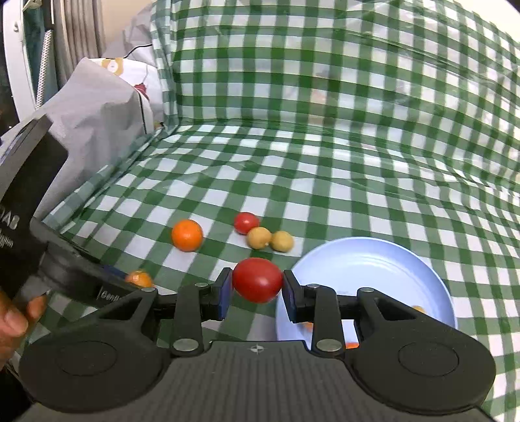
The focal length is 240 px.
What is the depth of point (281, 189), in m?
0.376
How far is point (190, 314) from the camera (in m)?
0.074
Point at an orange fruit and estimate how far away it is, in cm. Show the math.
Position in the image: (187, 233)
Edges: (187, 219), (187, 251)
Apparent size = 251 - 219 = 32 px
Physical size: about 3.9 cm
Distance = focal length * physical size / apparent size = 240 * 3.9 / 32 = 29.2 cm
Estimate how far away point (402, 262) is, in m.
0.255
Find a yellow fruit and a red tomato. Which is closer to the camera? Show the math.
Yellow fruit: at (259, 236), depth: about 29.4 cm
Red tomato: at (257, 279), depth: about 13.3 cm
Comparison: 13.3 < 29.4
Closer to the camera: red tomato
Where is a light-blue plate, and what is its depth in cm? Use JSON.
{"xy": [347, 264], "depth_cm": 26.9}
